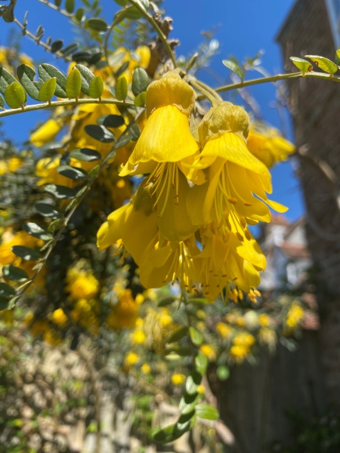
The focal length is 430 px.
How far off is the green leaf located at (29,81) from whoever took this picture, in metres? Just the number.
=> 0.109
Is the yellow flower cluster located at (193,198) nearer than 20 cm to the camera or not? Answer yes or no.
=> yes
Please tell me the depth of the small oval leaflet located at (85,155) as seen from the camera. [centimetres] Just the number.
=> 13.2
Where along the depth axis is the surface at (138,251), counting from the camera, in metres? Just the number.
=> 0.125
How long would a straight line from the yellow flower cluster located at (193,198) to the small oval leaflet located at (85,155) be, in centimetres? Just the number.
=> 4.1
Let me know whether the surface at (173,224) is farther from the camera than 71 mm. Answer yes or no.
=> yes
